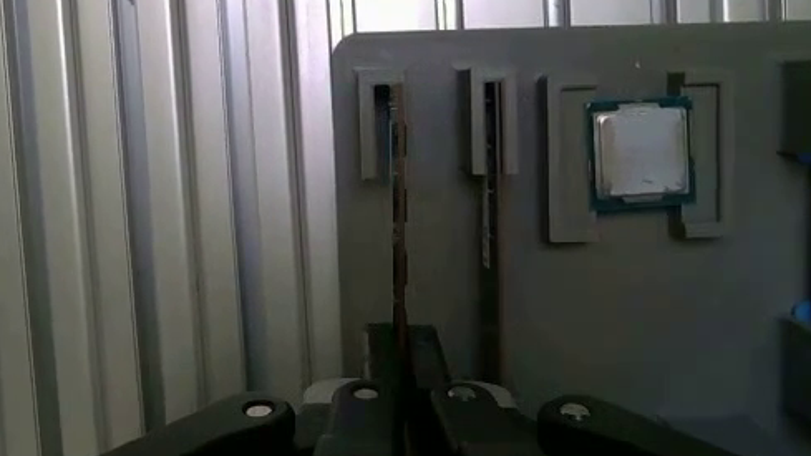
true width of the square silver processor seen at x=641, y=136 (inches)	1.2
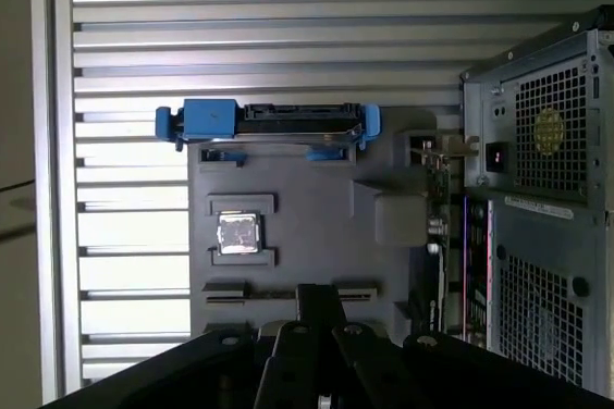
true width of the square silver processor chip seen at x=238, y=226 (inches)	1.4
